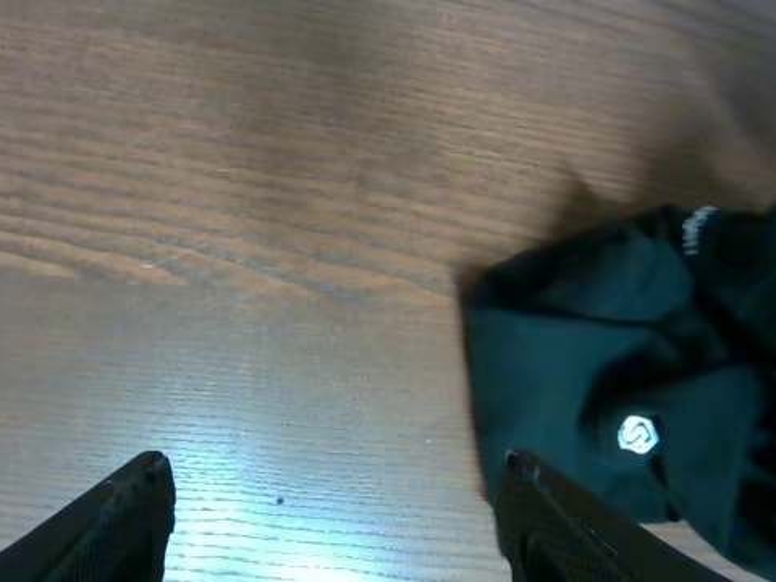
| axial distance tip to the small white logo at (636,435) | 14.1 centimetres |
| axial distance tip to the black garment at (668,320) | 18.3 centimetres |
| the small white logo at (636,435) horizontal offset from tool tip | Right 15.7 centimetres |
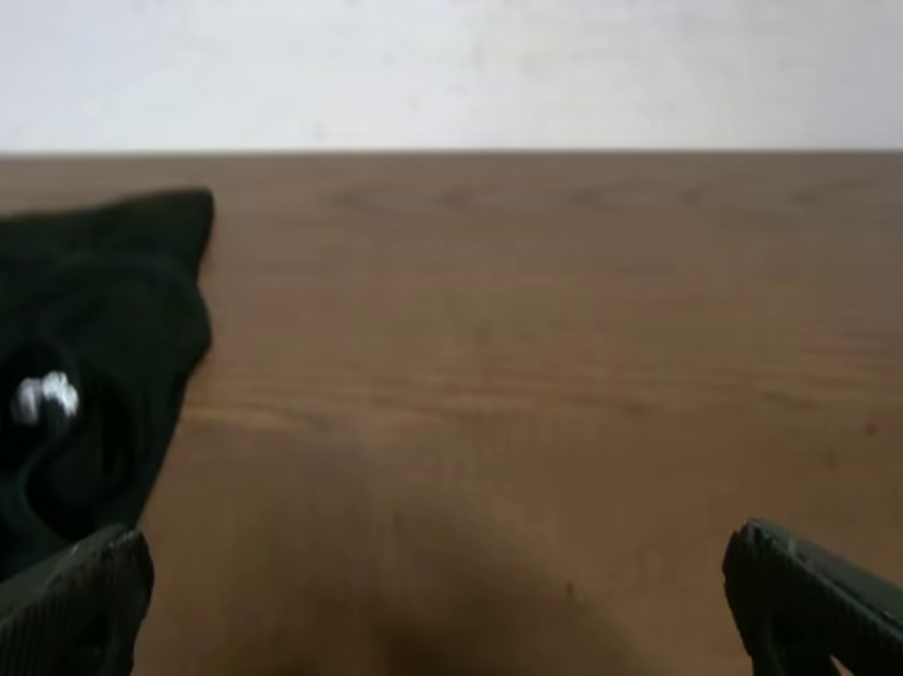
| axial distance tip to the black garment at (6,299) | 23.4 centimetres |
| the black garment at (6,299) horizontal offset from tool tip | Left 23.6 centimetres |
